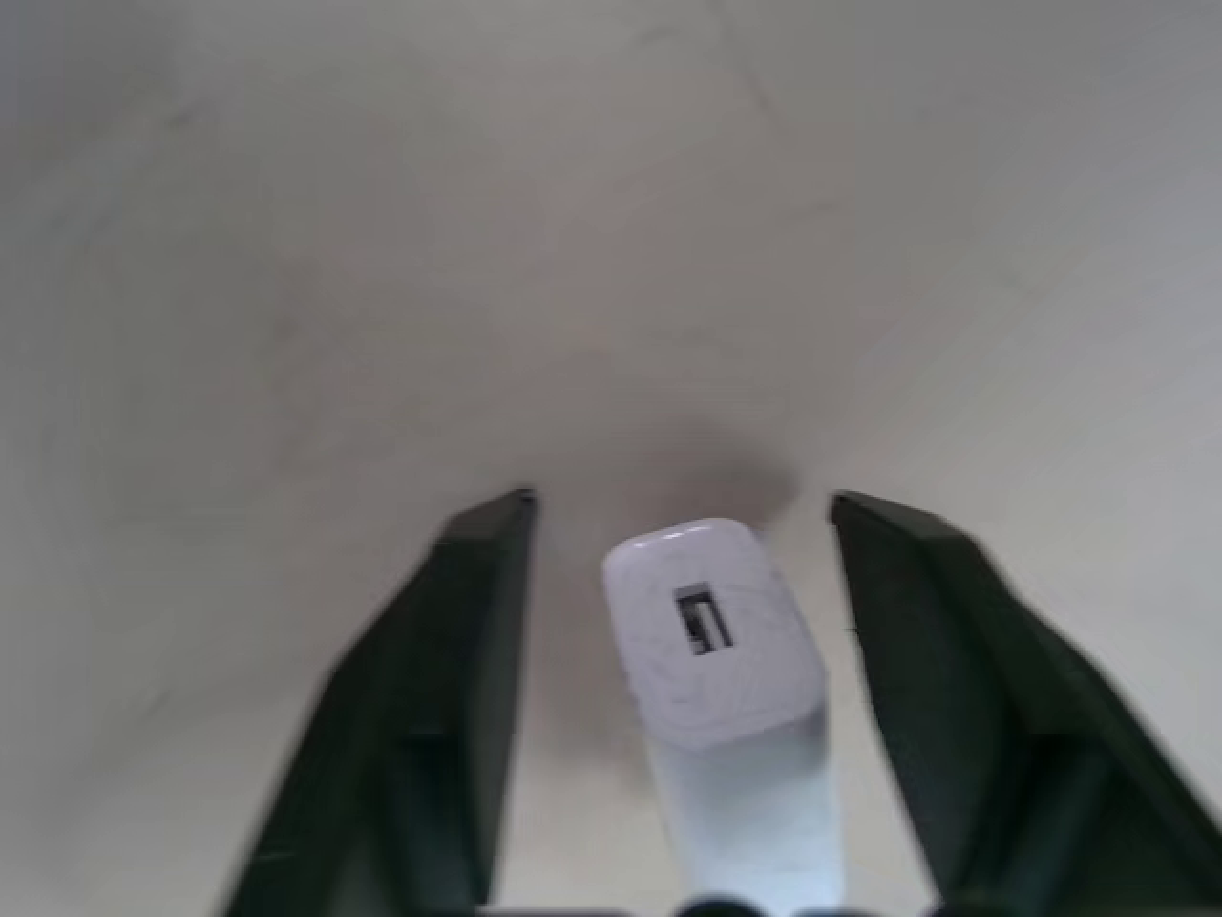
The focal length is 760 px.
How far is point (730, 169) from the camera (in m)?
0.09
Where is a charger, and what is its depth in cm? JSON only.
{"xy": [716, 669], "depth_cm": 8.6}
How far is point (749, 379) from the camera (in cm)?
10.5
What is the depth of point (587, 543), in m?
0.11
